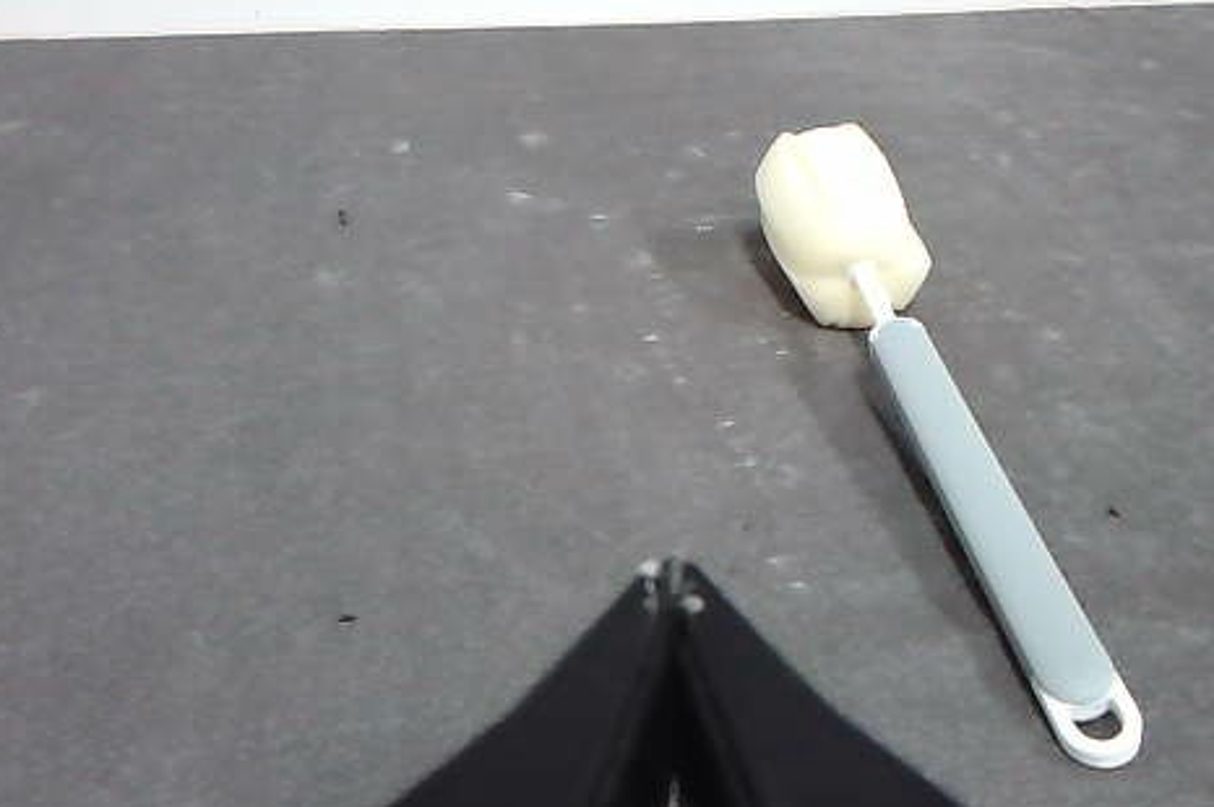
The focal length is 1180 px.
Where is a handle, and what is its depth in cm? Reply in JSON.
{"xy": [1077, 683], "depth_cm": 27.8}
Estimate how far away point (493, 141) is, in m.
0.58
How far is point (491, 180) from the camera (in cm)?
54.4
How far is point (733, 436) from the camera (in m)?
0.38
